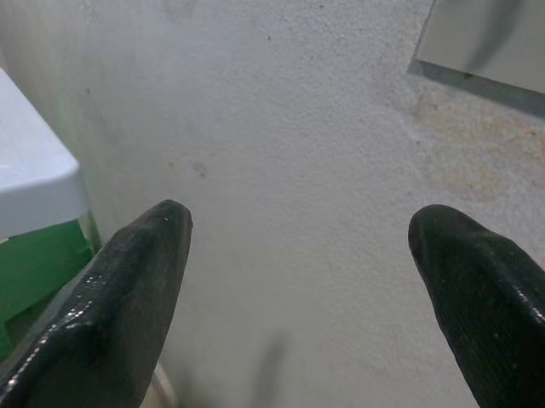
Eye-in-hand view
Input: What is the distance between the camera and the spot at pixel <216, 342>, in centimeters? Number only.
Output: 48.6
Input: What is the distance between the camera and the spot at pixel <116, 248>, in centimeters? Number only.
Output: 6.9
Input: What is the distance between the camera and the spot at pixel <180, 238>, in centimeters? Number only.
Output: 8.8
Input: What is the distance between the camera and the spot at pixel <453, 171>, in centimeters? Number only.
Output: 17.1
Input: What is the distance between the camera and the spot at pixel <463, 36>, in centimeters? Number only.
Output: 15.2
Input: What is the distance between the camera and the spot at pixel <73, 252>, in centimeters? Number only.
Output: 88.3
